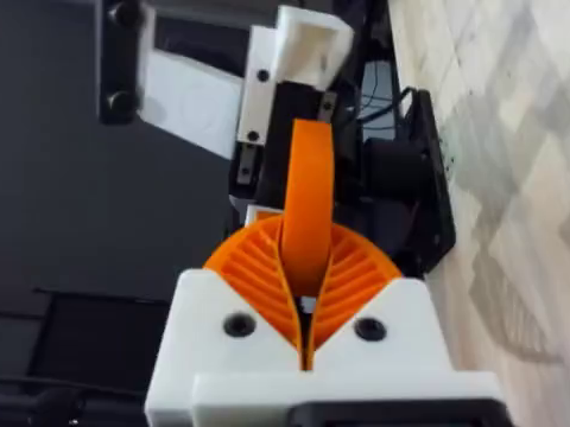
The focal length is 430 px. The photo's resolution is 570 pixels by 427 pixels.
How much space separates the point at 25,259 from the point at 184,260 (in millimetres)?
755

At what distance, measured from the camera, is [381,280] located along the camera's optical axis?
16.4 centimetres

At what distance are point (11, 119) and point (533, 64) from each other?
2.853 meters

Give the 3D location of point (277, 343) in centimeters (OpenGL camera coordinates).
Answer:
(-0.2, -3.9, -13.2)

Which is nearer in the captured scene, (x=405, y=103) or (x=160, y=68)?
(x=160, y=68)

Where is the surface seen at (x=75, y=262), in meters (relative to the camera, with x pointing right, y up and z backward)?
(-1.022, -0.240, -2.142)

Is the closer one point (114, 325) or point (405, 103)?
point (405, 103)

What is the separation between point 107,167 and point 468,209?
2375 millimetres

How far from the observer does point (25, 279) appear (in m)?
2.081

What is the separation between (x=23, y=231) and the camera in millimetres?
2196

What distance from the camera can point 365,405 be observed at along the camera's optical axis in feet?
0.342

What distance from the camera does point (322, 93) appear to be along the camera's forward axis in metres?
0.270

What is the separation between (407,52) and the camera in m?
0.562

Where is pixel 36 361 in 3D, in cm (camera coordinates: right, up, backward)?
(-94.4, -56.2, -167.2)

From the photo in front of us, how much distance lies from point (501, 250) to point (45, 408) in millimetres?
333

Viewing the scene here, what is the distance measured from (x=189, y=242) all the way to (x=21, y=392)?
1969mm

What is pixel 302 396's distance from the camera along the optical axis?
106mm

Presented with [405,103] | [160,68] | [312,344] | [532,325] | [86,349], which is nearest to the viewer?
[312,344]

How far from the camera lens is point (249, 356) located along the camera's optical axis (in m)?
0.128

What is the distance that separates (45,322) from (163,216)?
772 mm

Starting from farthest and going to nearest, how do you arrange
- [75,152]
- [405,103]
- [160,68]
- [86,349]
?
[75,152]
[86,349]
[405,103]
[160,68]

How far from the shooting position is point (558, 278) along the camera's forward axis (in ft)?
0.811

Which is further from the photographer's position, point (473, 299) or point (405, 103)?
point (405, 103)
